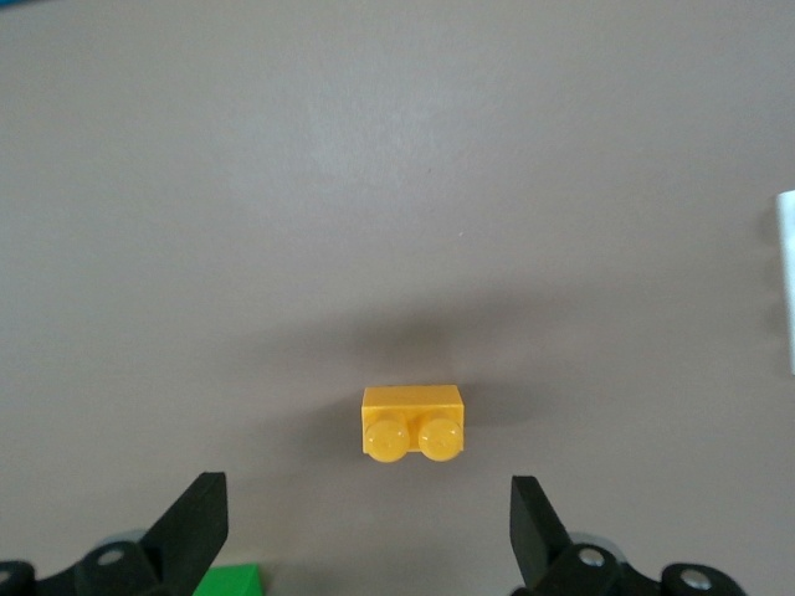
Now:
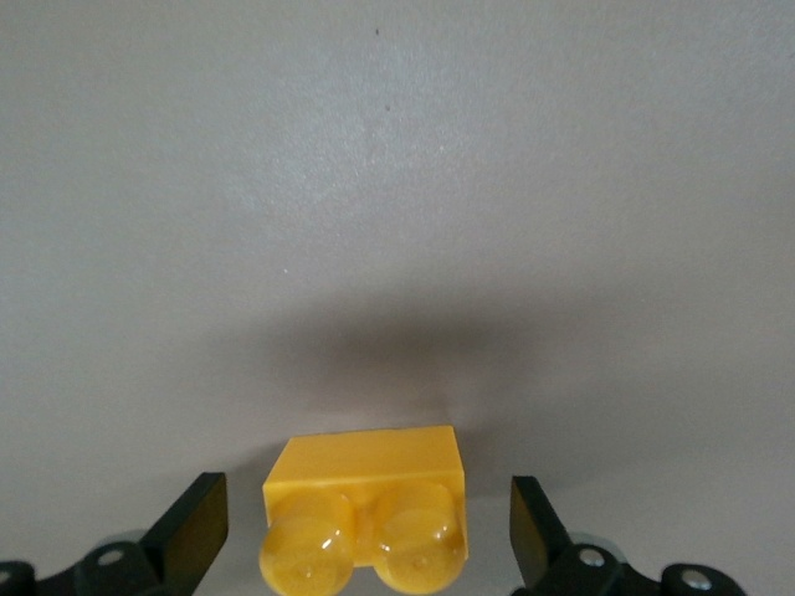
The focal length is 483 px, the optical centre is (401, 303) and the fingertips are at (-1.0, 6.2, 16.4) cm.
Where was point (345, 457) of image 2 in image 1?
[399, 397]
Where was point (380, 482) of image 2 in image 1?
[419, 408]
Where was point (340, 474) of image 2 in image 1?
[399, 404]
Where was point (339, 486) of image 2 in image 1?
[399, 409]
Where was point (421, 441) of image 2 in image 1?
[438, 391]
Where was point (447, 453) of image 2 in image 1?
[455, 398]
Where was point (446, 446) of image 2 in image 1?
[453, 395]
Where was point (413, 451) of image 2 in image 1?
[436, 396]
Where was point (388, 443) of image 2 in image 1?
[421, 392]
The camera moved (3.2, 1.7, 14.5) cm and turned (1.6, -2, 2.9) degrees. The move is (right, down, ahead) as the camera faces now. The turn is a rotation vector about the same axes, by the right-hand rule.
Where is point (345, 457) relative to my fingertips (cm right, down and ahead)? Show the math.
Same point in image 1: (399, 397)
Lens distortion: small
With the camera's turn undone = (399, 397) rotated by (-1.6, 2, -2.9) degrees = (421, 411)
Disparity in x = 421 − 345 = 76 px
Pixels from centre = 421 − 401 = 20 px
Depth = (focal length × move right − pixels from centre × move ahead) / disparity = (483 × 3.2 − 20 × 14.5) / 76 = (1545.6 − 290) / 76 = 1255.6 / 76 = 16.5 cm
Right of the camera = (x − centre x) × depth / focal length = (345 − 401) × 16.5 / 483 = -1.9 cm
Down from the camera = (y − centre y) × depth / focal length = (457 − 303) × 16.5 / 483 = 5.3 cm
Offset = (right, down, depth) − fingertips = (-1.9, 5.3, 16.5) − (-1.0, 6.2, 16.4) = (-0.9, -0.9, 0.1) cm
Between the fingers? yes
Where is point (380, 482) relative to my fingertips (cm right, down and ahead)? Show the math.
Same point in image 1: (419, 408)
Lens distortion: small
With the camera's turn undone = (419, 408) rotated by (-1.6, 2, -2.9) degrees = (442, 421)
Disparity in x = 442 − 380 = 62 px
Pixels from centre = 442 − 401 = 41 px
Depth = (focal length × move right − pixels from centre × move ahead) / disparity = (483 × 3.2 − 41 × 14.5) / 62 = (1545.6 − 594.5) / 62 = 951.1 / 62 = 15.3 cm
Right of the camera = (x − centre x) × depth / focal length = (380 − 401) × 15.3 / 483 = -0.7 cm
Down from the camera = (y − centre y) × depth / focal length = (482 − 303) × 15.3 / 483 = 5.7 cm
Offset = (right, down, depth) − fingertips = (-0.7, 5.7, 15.3) − (-1.0, 6.2, 16.4) = (0.3, -0.5, -1.1) cm
Between the fingers? yes
